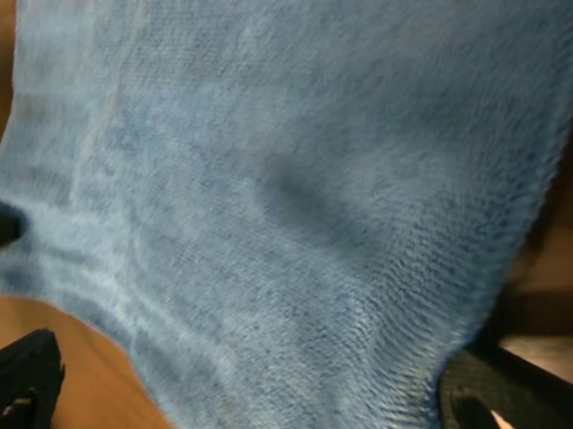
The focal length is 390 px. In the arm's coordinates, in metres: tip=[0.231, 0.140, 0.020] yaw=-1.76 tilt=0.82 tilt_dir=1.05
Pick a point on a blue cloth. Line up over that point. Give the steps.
Blue cloth: at (277, 159)
Where the gripper would land: (307, 316)
Error right in the picture ~ -0.015 m
Error up in the picture ~ 0.046 m
Picture right, in the arm's axes = (cos(yaw), sin(yaw)) = (cos(-1.76), sin(-1.76)) = (-0.188, -0.982)
Picture up, in the arm's axes = (-sin(yaw), cos(yaw)) = (0.982, -0.188)
Move = error right * picture right + error up * picture up = -0.015 * (-0.188, -0.982) + 0.046 * (0.982, -0.188) = (0.048, 0.006) m
New position = tip + move = (0.231, 0.140) + (0.048, 0.006) = (0.279, 0.146) m
Length of the move = sqrt(0.048**2 + 0.006**2) = 0.048 m
Lined up before the move (within 0.02 m)? 0.048 >= 0.02, so no
